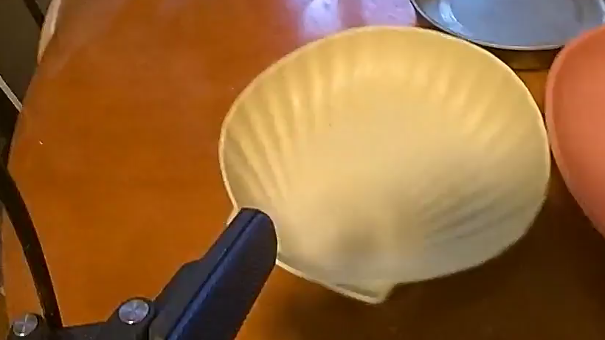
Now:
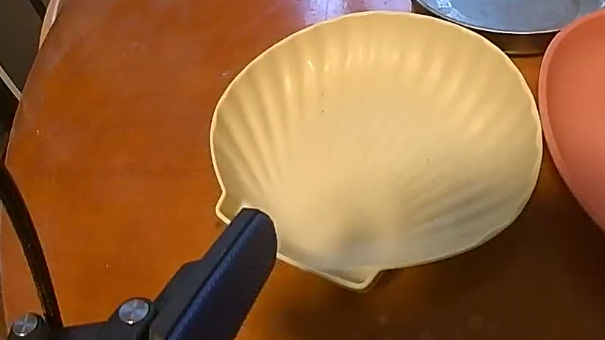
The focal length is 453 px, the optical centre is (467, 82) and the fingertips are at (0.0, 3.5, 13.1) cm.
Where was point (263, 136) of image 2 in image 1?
[273, 150]
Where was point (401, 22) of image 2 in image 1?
[408, 37]
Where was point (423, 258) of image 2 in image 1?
[435, 271]
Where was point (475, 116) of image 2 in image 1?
[482, 131]
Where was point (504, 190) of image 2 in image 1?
[513, 204]
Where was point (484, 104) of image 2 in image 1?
[491, 119]
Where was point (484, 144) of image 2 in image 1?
[491, 158]
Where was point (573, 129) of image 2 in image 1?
[579, 142]
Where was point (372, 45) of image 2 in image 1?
[379, 60]
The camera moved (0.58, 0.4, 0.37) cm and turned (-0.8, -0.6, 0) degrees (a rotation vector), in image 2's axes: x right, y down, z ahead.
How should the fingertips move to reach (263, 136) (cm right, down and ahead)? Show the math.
In image 1: (273, 150)
Lens distortion: too large to triangulate
Depth ~ 20.3 cm
Right of the camera ~ -9.9 cm
Down from the camera ~ 2.6 cm
From the fingertips = (right, down, depth) - fingertips = (-9.9, 2.6, 20.3) - (0.0, 3.5, 13.1) = (-9.9, -0.9, 7.2) cm
Between the fingers? no
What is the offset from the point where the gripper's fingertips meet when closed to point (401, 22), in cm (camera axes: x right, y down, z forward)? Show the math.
In image 1: (408, 37)
Lens distortion: small
Corrected for the turn = (408, 37) rotated by (0.8, 0.6, 0) degrees = (413, 31)
Parallax in x = 413 - 401 = 12 px
Pixels from centre = 413 - 467 = -54 px
Depth = (focal length * move right - pixels from centre * move ahead) / parallax = (453 * 0.58 - (-54) * 0.37) / 12 = (262.74 - (-19.98)) / 12 = 282.72 / 12 = 23.6 cm
Right of the camera = (x - centre x) * depth / focal length = (401 - 467) * 23.6 / 453 = -3.4 cm
Down from the camera = (y - centre y) * depth / focal length = (22 - 82) * 23.6 / 453 = -3.1 cm
From the fingertips = (right, down, depth) - fingertips = (-3.4, -3.1, 23.6) - (0.0, 3.5, 13.1) = (-3.4, -6.6, 10.5) cm
Between the fingers? no
